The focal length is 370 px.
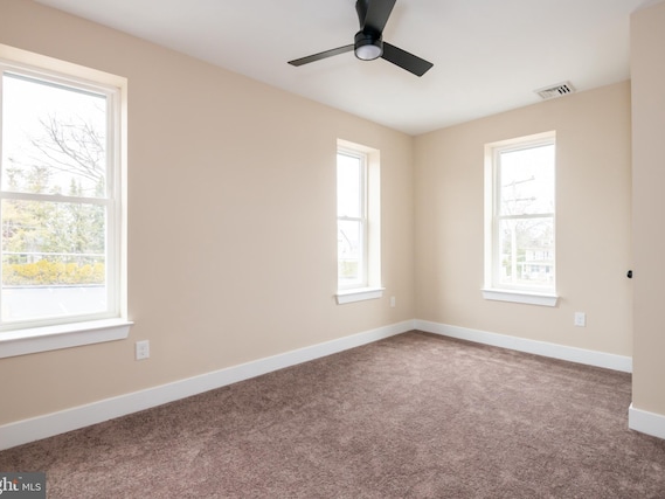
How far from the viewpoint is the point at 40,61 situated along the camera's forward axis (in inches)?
93.1

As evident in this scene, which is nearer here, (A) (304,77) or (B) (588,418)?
(B) (588,418)

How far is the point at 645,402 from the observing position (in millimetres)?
2279

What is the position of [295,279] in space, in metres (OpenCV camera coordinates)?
(-0.36, 0.30, 3.64)

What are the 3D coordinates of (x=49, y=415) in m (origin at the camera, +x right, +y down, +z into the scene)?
(-1.71, 1.01, 2.29)

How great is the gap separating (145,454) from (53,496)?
0.43 meters

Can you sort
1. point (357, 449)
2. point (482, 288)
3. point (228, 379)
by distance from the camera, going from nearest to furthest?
point (357, 449) → point (228, 379) → point (482, 288)

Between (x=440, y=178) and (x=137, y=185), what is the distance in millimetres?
3443

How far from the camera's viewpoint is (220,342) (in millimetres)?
3097

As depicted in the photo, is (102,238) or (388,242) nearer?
(102,238)

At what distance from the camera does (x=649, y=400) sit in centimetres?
227

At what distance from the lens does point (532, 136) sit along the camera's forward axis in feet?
12.8

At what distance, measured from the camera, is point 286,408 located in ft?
8.72

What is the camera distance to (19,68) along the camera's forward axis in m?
2.35

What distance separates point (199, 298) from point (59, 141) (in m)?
1.41

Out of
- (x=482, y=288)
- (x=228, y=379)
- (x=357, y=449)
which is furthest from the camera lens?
(x=482, y=288)

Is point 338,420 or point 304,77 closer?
point 338,420

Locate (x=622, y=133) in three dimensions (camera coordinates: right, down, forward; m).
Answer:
(2.60, -1.04, 3.30)

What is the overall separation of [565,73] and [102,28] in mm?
3552

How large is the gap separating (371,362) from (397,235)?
1.78 m

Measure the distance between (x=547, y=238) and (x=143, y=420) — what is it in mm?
3993

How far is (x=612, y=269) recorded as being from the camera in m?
3.38

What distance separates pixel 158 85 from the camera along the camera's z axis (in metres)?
2.76
